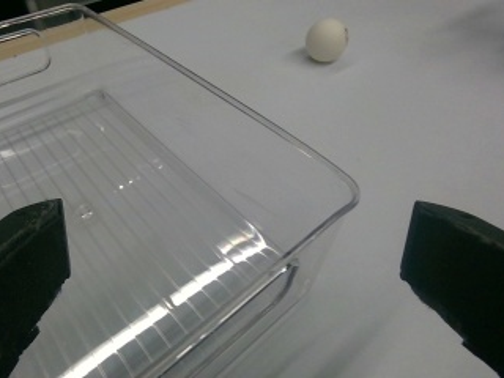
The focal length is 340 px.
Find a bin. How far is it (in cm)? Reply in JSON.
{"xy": [107, 196], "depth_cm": 23.9}
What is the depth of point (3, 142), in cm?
28.1
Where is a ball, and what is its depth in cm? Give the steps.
Pixel: (326, 41)
Opposite edges: (306, 37), (346, 43)
Size in the image = √((346 - 306)² + (43 - 37)²) = 40 px
True size ≈ 3.9 cm
Distance from the camera = focal length × true size / size in the image = 340 × 3.9 / 40 = 33.1 cm
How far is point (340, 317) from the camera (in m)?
0.180
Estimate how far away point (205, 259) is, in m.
0.204
